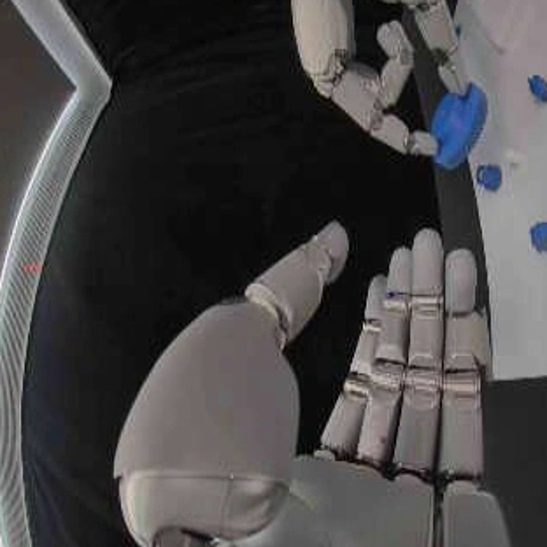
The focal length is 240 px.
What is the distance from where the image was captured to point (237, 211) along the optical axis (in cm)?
74.7

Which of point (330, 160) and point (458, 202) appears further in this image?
point (330, 160)

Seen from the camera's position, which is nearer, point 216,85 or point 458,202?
point 458,202

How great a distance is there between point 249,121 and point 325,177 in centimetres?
36.4

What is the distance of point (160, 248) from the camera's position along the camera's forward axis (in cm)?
73.3

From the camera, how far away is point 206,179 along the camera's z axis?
811mm

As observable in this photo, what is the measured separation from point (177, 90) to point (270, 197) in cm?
78.3

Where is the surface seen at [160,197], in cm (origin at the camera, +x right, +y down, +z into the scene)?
(-41.2, -23.0, 81.8)

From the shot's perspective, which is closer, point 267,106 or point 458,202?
point 458,202

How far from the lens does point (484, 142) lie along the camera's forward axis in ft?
0.594

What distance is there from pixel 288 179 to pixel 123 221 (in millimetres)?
609

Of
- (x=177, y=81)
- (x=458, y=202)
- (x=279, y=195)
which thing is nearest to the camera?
(x=458, y=202)

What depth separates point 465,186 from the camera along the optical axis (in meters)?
0.245

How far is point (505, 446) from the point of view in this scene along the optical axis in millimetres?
122

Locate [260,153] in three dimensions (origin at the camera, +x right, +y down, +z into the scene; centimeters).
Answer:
(-5.1, -33.5, 80.4)

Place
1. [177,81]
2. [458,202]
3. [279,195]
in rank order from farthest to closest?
[177,81], [279,195], [458,202]

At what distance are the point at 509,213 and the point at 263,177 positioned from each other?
697mm

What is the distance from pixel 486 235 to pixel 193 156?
91.3cm

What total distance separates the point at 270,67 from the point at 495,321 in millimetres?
1124

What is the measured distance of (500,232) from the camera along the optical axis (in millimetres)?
159

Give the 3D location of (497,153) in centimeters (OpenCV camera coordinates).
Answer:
(21.4, -10.8, 16.0)

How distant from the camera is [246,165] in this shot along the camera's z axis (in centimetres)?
79.8

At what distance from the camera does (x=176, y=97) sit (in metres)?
1.024
